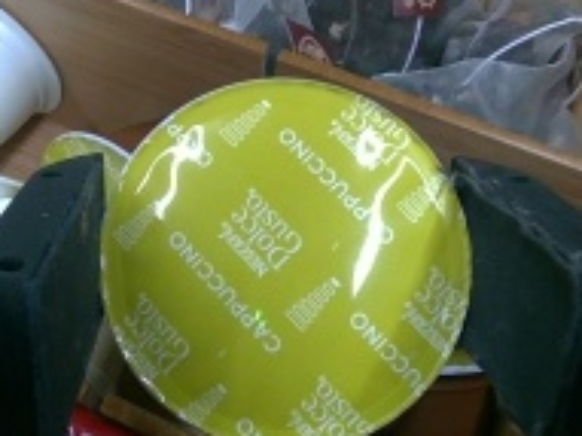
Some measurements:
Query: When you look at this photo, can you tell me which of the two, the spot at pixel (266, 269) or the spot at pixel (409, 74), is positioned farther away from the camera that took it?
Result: The spot at pixel (409, 74) sits farther back.
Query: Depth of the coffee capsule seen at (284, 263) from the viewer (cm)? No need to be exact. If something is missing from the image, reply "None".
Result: Close to 8 cm.
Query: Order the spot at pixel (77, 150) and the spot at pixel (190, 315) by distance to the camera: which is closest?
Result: The spot at pixel (190, 315) is closest.
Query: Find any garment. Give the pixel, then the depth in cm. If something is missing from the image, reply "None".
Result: None
